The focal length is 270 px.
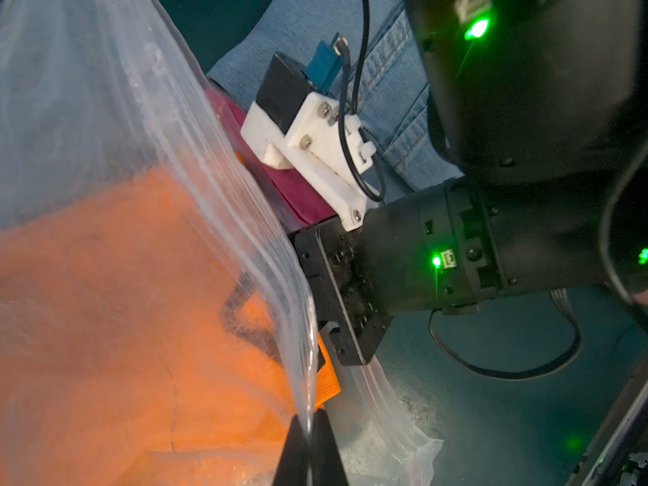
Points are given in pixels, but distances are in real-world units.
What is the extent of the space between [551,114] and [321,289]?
3.98 inches

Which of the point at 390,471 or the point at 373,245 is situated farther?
the point at 390,471

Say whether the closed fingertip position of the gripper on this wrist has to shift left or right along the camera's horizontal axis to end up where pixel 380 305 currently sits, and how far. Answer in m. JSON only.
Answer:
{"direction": "right", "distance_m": 0.034}

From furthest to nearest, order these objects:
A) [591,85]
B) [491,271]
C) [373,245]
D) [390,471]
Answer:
[390,471] → [373,245] → [491,271] → [591,85]

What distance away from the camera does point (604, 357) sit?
310 millimetres

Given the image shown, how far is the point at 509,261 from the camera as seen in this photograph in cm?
10.8

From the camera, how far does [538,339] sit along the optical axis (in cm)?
30.1

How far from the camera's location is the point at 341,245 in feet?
0.449

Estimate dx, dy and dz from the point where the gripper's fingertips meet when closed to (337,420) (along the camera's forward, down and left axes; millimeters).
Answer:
(156, 101, -17)

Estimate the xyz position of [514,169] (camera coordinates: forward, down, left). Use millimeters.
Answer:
(85, -20, -57)

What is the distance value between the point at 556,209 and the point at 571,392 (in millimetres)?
315

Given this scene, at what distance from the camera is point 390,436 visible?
9.80 inches

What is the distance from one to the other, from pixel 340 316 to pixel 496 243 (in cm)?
7.2

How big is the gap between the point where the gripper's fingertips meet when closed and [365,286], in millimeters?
62

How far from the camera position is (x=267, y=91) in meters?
0.147

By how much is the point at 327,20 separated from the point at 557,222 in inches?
10.23

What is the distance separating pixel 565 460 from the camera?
28.4 cm

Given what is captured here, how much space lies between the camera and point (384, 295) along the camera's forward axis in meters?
0.138

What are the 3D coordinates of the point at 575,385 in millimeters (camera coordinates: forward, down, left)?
(299, 142, -266)

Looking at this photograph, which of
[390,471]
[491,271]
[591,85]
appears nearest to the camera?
[591,85]

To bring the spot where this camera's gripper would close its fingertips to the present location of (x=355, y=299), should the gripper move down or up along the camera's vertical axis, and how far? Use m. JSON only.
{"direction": "up", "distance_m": 0.026}

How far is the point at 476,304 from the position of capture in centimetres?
12.8

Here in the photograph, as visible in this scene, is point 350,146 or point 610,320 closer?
point 350,146

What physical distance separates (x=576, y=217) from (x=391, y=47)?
243 millimetres

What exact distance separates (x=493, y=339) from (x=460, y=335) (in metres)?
0.037

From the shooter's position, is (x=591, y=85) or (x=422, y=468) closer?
(x=591, y=85)

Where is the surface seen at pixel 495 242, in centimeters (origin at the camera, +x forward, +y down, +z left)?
(10.8, 0.0, -6.5)
